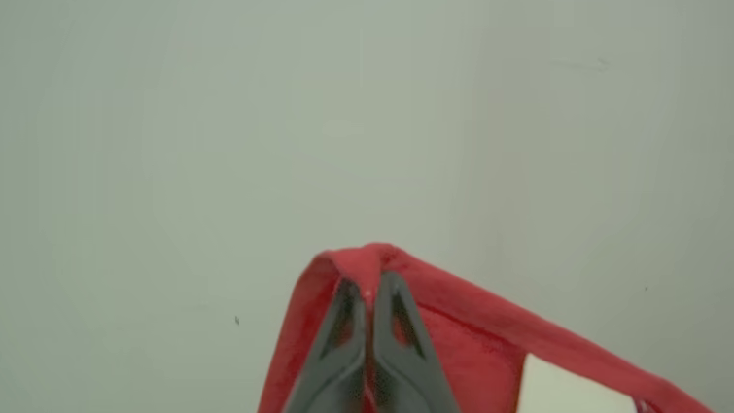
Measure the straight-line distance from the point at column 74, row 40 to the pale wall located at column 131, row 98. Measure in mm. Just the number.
60

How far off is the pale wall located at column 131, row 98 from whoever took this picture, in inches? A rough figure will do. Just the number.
15

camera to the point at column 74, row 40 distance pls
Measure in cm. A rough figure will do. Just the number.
38

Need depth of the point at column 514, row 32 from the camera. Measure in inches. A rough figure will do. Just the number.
21

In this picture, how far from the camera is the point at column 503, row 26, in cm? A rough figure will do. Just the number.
52

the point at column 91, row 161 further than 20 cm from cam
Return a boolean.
True

